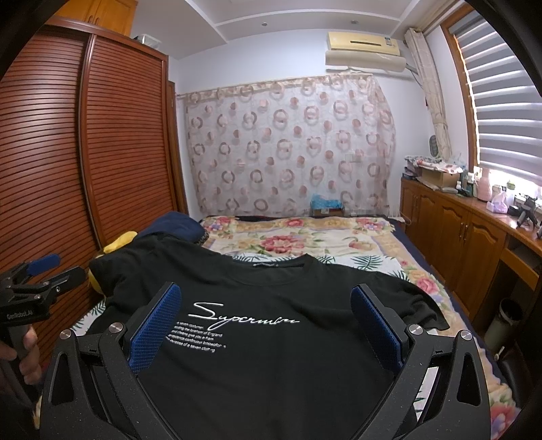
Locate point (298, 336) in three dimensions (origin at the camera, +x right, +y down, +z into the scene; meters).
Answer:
(0.050, 0.166, 0.274)

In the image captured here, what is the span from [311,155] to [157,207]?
5.063ft

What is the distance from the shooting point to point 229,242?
4.314ft

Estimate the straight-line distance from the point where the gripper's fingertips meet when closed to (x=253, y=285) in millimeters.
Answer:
301

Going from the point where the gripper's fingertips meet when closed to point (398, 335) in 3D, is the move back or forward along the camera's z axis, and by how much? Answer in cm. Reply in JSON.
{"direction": "back", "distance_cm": 6.9}

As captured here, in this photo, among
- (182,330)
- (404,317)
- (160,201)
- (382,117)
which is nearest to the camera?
(404,317)

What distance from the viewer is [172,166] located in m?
1.355

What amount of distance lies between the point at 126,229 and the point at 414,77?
2.985m

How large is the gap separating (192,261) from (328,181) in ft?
6.221

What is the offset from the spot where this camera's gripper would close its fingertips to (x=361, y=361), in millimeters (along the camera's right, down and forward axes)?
(124, 140, 76)

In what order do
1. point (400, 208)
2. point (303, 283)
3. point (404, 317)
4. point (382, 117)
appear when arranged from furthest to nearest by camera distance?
point (400, 208), point (382, 117), point (303, 283), point (404, 317)

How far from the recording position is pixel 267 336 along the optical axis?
0.938 ft

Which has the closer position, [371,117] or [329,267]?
[329,267]

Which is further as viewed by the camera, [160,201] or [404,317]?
[160,201]

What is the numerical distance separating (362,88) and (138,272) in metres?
2.350

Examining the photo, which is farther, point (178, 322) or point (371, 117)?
point (371, 117)

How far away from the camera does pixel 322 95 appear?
1.776 meters

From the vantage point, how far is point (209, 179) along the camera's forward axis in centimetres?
228.8

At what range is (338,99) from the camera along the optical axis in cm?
175.2

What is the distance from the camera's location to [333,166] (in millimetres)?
2013

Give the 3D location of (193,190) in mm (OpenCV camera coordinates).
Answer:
(-854, -409, 2372)

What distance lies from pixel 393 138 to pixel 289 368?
2.294 metres

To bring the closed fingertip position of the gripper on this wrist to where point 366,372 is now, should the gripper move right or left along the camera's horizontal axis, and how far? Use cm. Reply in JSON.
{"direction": "right", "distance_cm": 12.4}

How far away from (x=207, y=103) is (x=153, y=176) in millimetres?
1343

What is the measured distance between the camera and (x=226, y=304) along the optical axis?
0.369 meters

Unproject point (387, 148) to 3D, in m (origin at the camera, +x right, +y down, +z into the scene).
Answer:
(1.269, -0.796, 1.797)

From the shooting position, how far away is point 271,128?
200.0 cm
